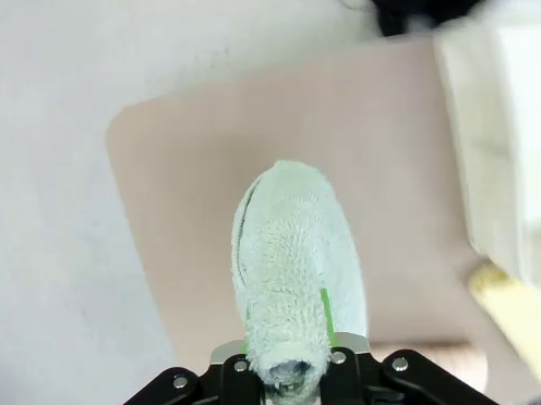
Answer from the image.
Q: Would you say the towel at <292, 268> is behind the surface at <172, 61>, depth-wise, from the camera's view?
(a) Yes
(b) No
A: b
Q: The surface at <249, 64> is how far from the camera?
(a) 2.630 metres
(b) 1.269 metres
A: b
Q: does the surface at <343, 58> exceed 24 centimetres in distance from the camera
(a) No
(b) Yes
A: b
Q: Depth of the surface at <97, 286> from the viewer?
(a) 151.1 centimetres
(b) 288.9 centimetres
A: a
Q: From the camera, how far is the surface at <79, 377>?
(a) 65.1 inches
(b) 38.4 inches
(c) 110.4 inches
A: a
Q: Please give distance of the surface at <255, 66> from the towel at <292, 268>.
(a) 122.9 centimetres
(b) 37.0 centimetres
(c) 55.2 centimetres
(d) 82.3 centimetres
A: a
